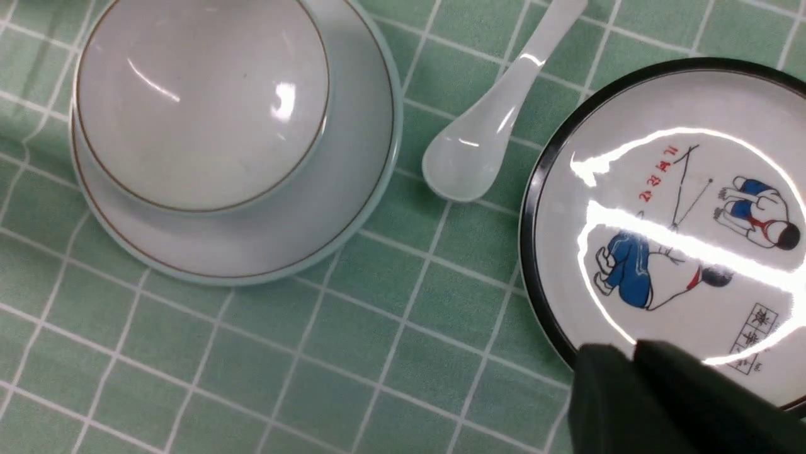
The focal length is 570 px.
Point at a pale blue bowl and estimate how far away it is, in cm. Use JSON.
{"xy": [201, 100], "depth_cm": 28.1}
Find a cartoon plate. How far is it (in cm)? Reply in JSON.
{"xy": [679, 209], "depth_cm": 31.1}
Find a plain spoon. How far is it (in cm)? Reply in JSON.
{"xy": [492, 126], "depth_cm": 31.2}
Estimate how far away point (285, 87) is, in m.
0.279
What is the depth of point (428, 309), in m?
0.315
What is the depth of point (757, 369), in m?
0.301
